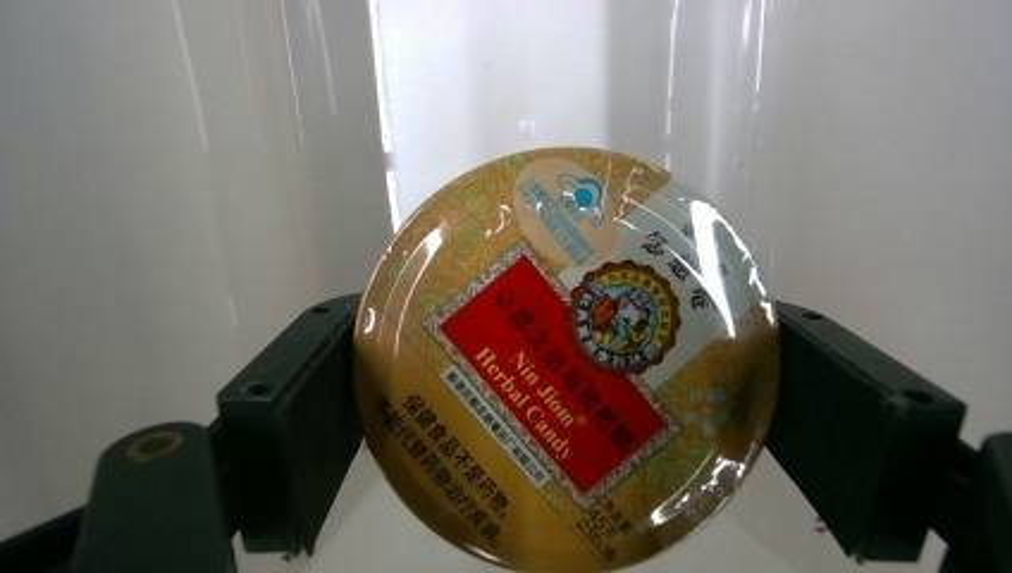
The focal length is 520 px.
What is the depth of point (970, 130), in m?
0.17
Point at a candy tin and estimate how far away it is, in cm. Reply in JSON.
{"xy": [566, 354], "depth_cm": 8.2}
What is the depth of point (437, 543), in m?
0.22
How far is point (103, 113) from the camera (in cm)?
17.1
